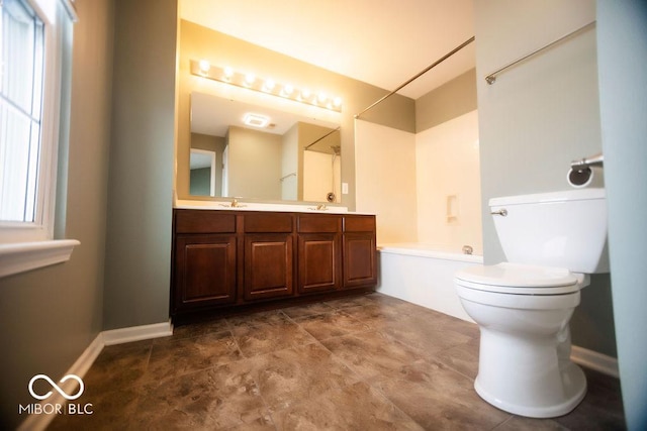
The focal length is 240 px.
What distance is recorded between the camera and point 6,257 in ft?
1.85

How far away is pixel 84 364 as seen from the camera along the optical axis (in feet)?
3.45

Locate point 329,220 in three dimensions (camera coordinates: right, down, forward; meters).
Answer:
(0.05, 0.05, 2.12)

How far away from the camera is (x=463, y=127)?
2.62 meters

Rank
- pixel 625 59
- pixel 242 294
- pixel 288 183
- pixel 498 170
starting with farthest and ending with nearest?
pixel 288 183, pixel 242 294, pixel 498 170, pixel 625 59

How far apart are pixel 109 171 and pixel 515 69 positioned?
2398 mm

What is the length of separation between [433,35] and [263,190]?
83.4 inches

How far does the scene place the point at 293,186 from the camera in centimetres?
241

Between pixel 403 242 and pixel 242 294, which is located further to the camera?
pixel 403 242

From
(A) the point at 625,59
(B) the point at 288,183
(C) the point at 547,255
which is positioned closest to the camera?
(A) the point at 625,59

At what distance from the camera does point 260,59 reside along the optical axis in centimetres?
230

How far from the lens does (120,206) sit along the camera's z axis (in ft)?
4.41

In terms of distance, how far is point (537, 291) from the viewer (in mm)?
792

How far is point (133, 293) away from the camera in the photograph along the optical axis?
4.45ft

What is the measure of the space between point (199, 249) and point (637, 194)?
188 cm

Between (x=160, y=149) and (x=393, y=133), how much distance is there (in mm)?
2537

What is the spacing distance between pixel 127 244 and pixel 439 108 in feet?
10.9

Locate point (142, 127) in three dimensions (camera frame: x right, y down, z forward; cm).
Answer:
(-108, -52, 141)

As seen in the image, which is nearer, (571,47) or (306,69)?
(571,47)

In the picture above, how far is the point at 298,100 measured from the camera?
2494 millimetres

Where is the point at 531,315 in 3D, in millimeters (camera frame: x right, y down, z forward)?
(705, 340, 802)

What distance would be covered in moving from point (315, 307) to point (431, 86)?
2.89 m

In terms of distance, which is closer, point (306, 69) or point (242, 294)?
point (242, 294)
